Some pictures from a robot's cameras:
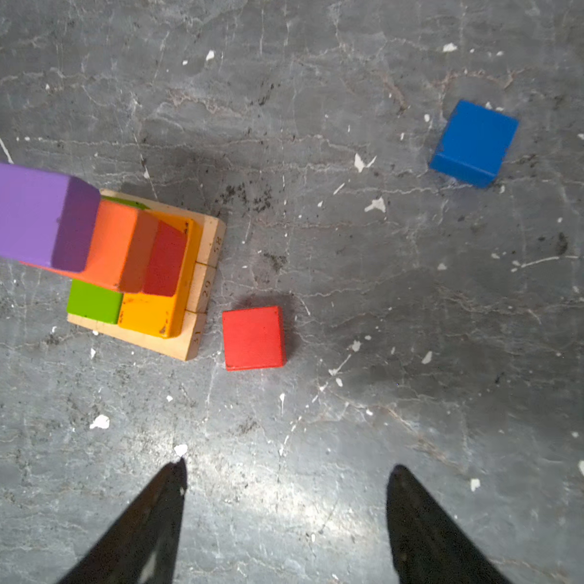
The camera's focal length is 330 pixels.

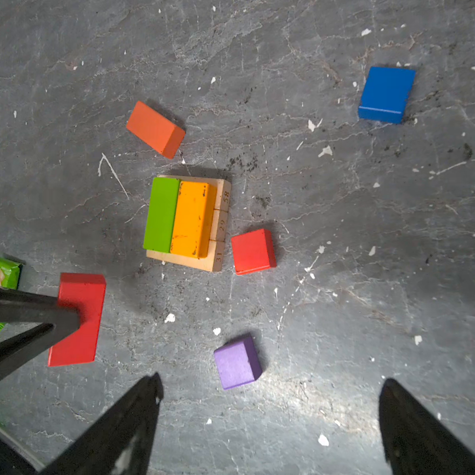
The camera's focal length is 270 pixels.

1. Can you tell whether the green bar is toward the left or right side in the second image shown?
Left.
